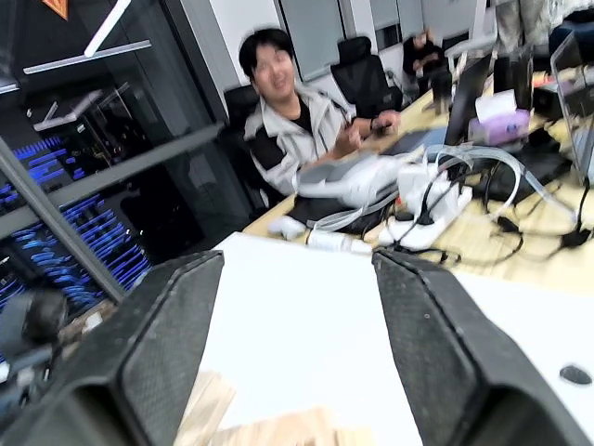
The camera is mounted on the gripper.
Hey, which is nearer the camera, the tan wooden desk at (529, 242) or the white power strip at (442, 223)? Return JSON.
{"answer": "tan wooden desk"}

The white table at (306, 326) — depth in cm? Return JSON.
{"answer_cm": 45.0}

How far away from the viewer does the spot at (509, 270) sit in cm? Return JSON.
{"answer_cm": 43.0}

I want to know how far the spot at (583, 391) is from the camera. In cm, please. Return JSON.
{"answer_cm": 26.9}

the depth at the spot at (387, 146) in cm? Return JSON.
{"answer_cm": 107.7}

nearer the camera? the spot at (31, 314) or the spot at (500, 134)
Return JSON.
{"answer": "spot at (31, 314)"}

Roughly how far is the white power strip at (442, 223) from the white table at (306, 326) in the actual scene in cm? Return JSON.
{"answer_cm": 32.4}

Does the spot at (433, 318) fall at a range of less than 13 cm from the camera? Return JSON.
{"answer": true}

